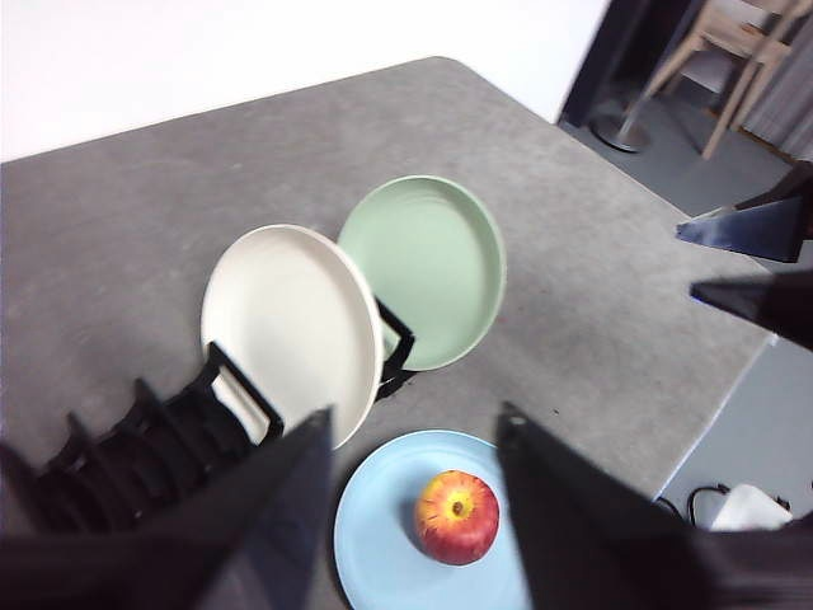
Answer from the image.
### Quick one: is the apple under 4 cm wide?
no

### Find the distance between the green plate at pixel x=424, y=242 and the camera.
61.7 cm

